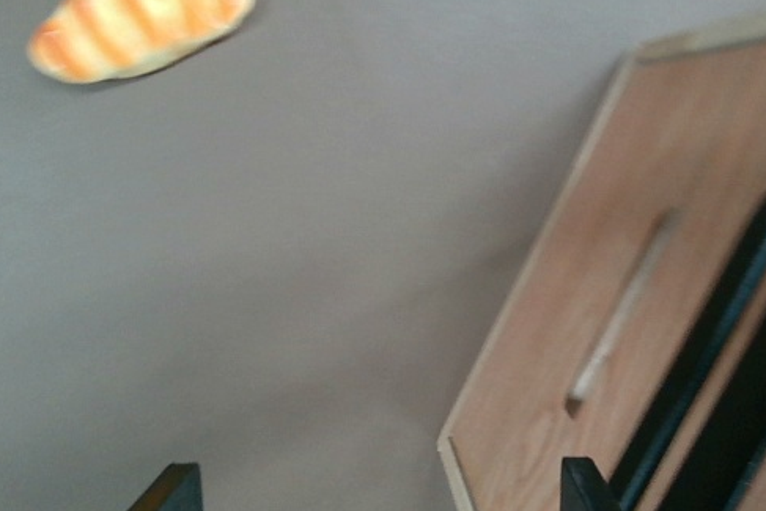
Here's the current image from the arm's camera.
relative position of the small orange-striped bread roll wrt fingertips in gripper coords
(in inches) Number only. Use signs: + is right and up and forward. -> (-6.0, 6.1, 8.8)
